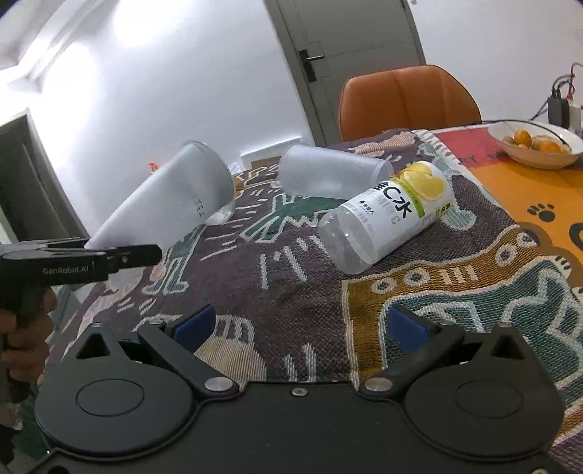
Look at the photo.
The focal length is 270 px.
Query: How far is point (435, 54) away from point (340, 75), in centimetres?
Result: 61.7 cm
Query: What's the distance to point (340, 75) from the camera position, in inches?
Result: 57.2 in
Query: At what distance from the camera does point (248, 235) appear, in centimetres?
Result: 37.2 cm
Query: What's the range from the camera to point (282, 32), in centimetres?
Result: 131.3 cm
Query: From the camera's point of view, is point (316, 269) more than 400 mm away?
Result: no
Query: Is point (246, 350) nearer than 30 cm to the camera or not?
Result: yes
